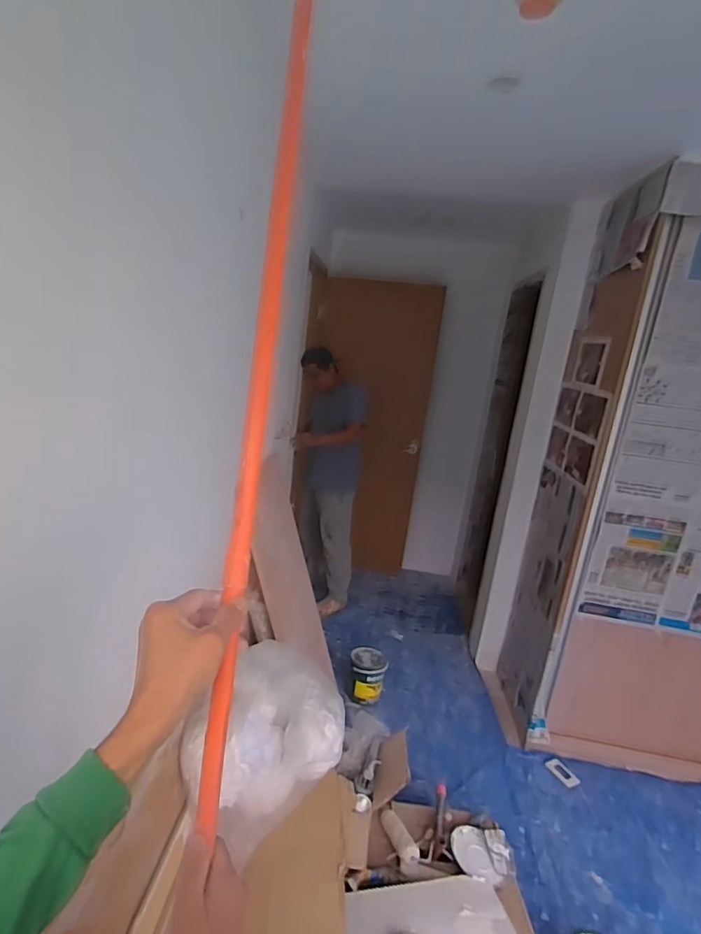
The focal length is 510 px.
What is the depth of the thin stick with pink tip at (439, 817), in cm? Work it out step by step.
Opposite edges: (442, 782), (438, 858)
Physical span: about 23.1 cm
Span in pixels = sqrt((442 - 438)^2 + (858 - 782)^2) = 76 px
Depth = focal length * physical span / span in pixels = 510 * 23.1 / 76 = 155.0 cm
